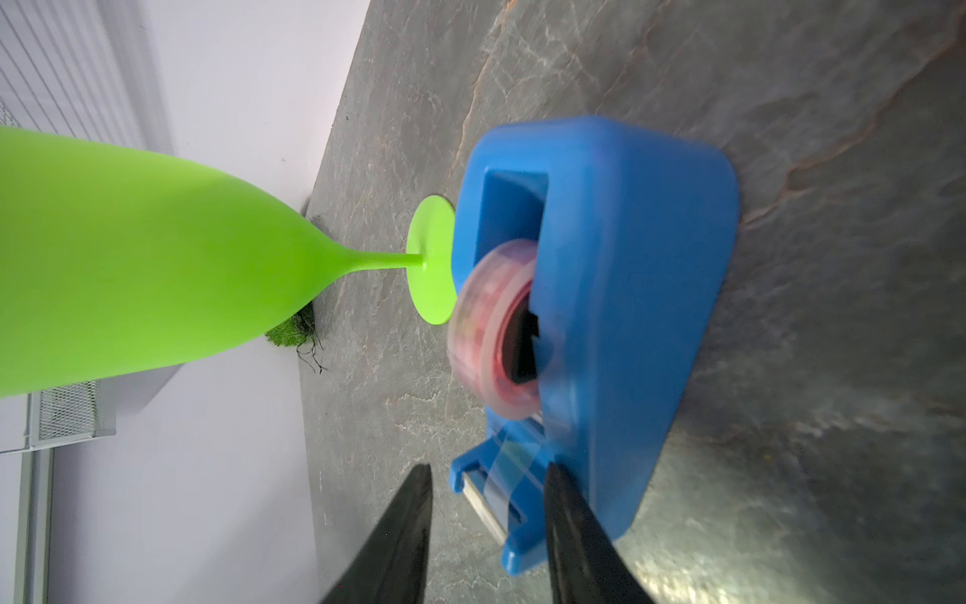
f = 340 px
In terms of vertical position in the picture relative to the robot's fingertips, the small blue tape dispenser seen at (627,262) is further up.
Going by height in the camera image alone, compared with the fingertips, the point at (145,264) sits higher.
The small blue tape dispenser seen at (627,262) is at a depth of 66 mm.
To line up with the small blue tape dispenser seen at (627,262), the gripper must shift right.
